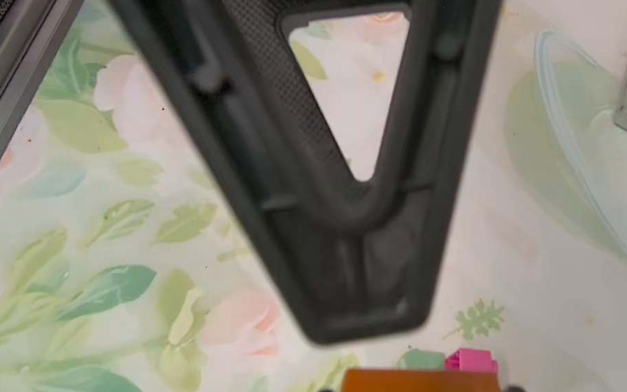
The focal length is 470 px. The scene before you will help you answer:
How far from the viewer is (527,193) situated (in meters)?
0.355

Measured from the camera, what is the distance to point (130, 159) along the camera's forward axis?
0.345 metres

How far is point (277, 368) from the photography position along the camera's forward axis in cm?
29.4

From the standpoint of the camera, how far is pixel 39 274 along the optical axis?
0.312 metres

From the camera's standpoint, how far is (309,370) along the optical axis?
29.3 centimetres

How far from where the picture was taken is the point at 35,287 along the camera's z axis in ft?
1.013

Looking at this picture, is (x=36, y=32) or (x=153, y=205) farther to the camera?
(x=36, y=32)

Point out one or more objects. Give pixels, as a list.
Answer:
- clear dish (622, 167)

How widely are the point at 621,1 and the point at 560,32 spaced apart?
12.1 centimetres

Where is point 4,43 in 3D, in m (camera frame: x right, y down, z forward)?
(-0.207, -0.102, 0.368)

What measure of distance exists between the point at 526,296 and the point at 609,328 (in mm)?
67

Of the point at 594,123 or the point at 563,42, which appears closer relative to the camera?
the point at 594,123

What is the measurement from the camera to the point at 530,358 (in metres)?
0.302

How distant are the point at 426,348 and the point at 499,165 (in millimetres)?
153

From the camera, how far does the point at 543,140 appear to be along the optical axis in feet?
1.246

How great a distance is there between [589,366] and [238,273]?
243 millimetres

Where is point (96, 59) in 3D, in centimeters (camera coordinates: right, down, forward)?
(-15.5, -9.7, 38.0)
